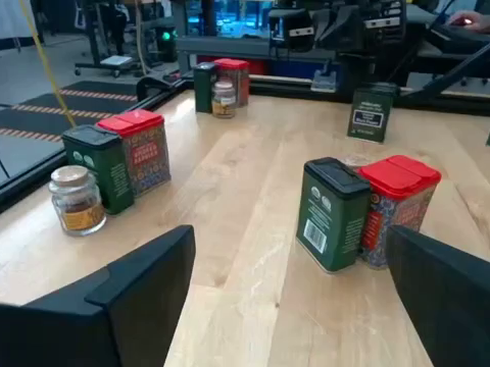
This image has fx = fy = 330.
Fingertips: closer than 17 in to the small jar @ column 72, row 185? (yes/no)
yes
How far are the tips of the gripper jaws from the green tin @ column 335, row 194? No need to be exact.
6 in
